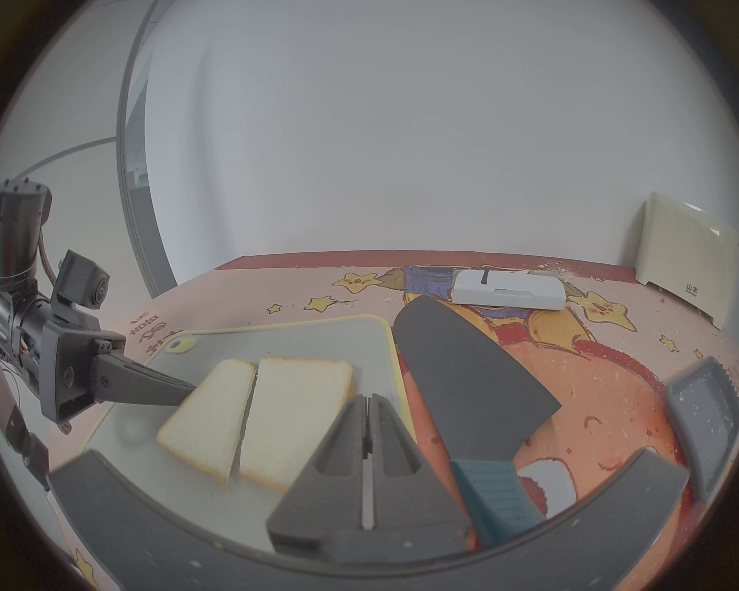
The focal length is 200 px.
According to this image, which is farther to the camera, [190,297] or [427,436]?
[190,297]

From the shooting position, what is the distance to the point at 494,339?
139 millimetres

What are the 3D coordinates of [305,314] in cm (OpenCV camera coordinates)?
(-6.8, 1.9, 20.7)

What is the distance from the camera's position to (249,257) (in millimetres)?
547

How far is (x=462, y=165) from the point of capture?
0.287 m

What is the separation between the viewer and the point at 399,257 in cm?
35.6

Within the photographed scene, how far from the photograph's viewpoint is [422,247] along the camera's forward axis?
1.252ft

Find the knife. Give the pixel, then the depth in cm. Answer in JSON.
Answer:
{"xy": [469, 370], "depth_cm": 11.3}

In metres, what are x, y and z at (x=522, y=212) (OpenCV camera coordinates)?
(0.270, -0.148, 0.282)

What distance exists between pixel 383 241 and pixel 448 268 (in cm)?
16.9

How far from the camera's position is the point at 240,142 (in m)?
0.403

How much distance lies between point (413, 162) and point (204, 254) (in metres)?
0.874

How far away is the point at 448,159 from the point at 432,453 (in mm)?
393

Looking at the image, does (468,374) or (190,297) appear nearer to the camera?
(468,374)

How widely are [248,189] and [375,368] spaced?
59.6 centimetres

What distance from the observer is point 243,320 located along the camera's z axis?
0.208 metres

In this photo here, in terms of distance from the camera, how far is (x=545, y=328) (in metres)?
0.138
